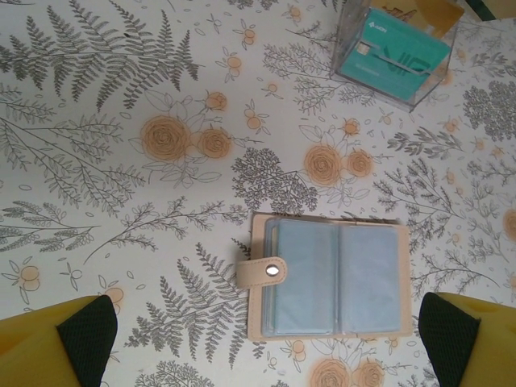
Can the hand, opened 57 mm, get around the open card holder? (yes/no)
No.
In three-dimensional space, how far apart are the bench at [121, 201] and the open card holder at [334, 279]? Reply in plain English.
The estimated distance from the open card holder to the bench is 190 mm.
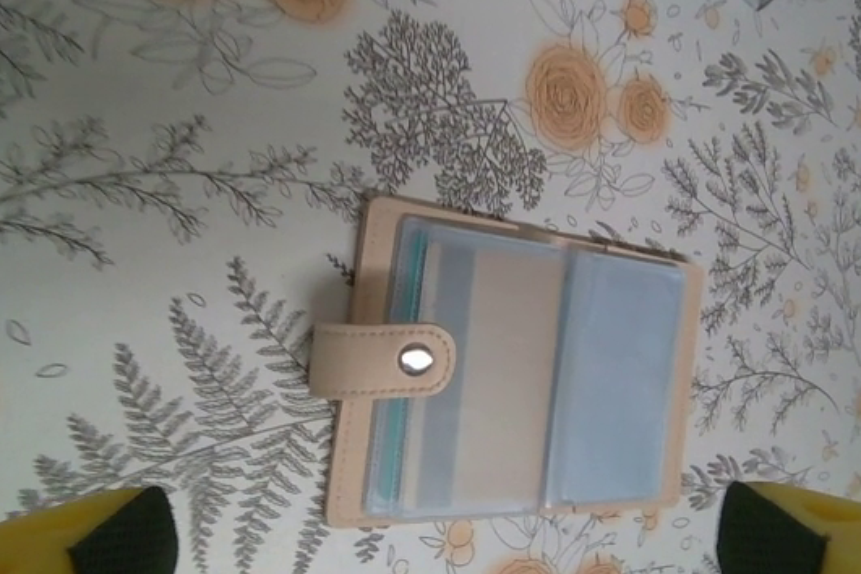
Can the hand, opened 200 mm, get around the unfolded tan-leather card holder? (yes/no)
Yes.
